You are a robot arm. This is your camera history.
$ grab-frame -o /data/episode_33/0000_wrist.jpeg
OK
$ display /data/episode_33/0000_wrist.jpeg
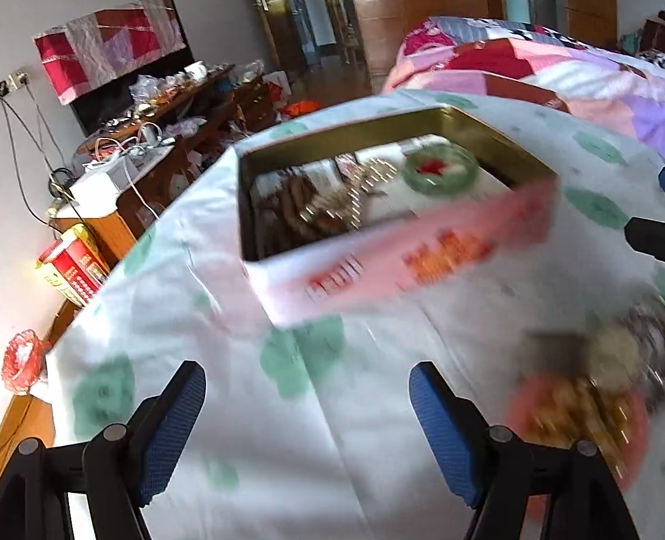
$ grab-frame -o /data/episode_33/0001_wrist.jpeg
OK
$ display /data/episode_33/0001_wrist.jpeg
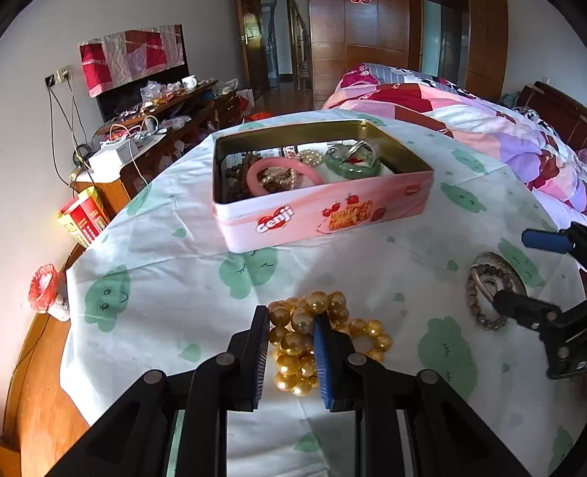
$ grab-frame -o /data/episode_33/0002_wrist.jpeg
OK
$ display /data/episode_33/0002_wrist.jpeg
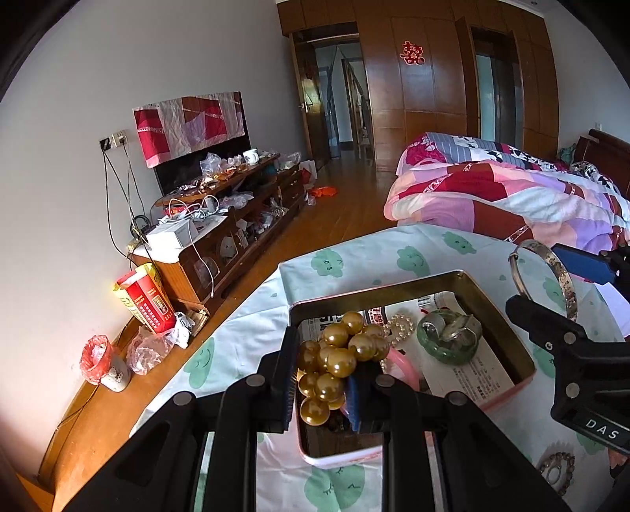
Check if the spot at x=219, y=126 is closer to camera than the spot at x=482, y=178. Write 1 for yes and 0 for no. 0
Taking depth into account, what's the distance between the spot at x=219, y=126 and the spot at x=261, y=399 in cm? 173.0 cm
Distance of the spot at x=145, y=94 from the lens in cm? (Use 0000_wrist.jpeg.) 109.4 cm
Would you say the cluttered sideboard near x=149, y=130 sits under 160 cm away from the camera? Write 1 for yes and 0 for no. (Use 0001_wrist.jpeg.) 1
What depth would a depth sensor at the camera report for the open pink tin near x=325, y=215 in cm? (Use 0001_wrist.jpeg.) 18.7 cm
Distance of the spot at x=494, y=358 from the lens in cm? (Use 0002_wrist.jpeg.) 18.1 cm
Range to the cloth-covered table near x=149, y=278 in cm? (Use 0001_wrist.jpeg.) 15.9 cm
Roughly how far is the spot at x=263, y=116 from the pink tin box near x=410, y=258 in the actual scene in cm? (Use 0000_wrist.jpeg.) 197.6 cm
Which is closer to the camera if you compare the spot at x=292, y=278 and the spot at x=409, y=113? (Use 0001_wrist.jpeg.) the spot at x=292, y=278
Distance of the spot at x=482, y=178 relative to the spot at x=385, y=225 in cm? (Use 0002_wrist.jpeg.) 106.6 cm
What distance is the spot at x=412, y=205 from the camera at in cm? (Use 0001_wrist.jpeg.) 20.5 cm
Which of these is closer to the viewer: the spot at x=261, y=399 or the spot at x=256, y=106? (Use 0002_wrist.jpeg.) the spot at x=261, y=399
